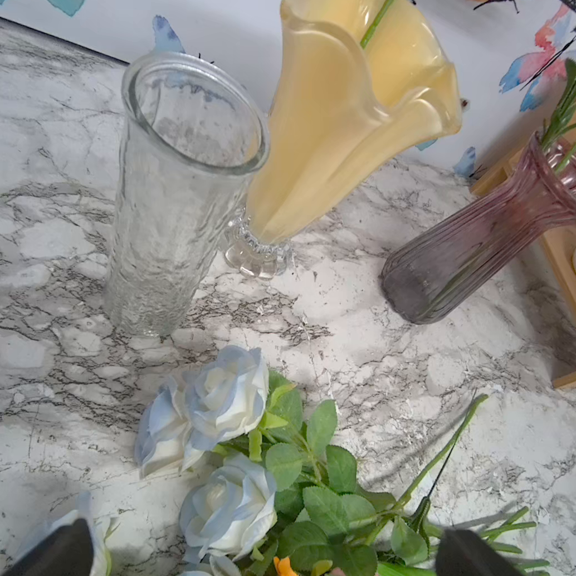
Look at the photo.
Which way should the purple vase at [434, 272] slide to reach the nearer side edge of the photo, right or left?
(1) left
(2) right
2
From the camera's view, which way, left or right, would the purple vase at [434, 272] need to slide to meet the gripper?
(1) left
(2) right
1
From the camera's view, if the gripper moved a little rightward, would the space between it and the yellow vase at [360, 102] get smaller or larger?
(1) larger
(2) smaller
2
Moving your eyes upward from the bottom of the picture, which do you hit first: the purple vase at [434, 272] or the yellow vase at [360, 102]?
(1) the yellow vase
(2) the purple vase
2
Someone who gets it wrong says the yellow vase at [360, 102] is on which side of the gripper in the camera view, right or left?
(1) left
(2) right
1
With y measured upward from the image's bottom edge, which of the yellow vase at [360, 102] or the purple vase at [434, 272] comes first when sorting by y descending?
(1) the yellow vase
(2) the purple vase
1
